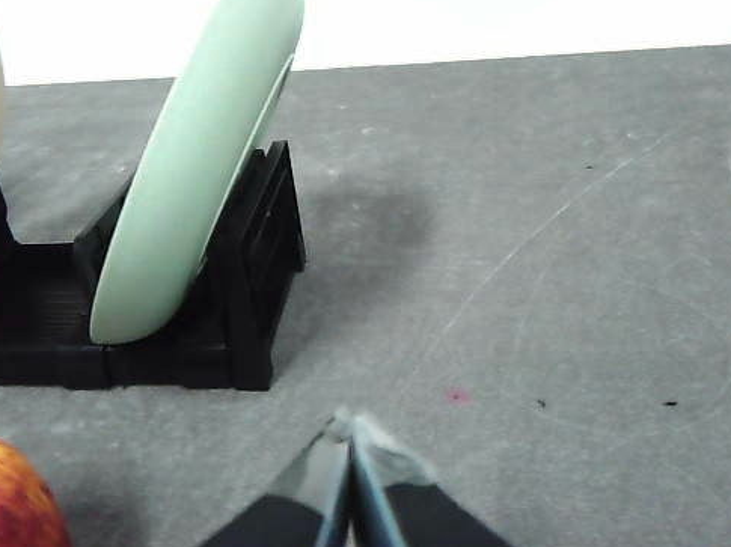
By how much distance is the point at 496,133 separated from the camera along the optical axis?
1.853ft

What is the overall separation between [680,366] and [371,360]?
14.2 centimetres

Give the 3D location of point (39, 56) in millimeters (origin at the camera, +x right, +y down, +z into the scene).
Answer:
(-376, -251, 793)

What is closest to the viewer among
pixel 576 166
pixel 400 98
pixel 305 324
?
pixel 305 324

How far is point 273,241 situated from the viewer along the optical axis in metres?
0.343

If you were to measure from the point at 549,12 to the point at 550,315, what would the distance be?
1.520 feet

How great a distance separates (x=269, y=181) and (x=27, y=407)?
0.160 meters

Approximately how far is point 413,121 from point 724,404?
38.3 cm

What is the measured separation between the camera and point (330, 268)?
1.347 ft

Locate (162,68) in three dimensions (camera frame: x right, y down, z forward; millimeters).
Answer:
(-233, -234, 785)

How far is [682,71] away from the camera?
645mm

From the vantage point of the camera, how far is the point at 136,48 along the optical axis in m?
0.776

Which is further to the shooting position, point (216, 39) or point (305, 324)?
point (305, 324)

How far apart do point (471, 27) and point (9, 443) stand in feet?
1.965

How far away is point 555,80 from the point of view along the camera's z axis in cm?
65.7

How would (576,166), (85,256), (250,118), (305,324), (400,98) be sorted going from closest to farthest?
(250,118), (85,256), (305,324), (576,166), (400,98)

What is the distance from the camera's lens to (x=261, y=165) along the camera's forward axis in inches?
13.51

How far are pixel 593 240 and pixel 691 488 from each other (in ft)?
0.610

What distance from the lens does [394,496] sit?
9.5 cm

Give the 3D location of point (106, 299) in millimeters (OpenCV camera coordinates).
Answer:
(-99, 10, 258)

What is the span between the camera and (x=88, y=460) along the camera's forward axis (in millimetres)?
292

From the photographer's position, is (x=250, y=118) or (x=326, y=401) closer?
(x=250, y=118)
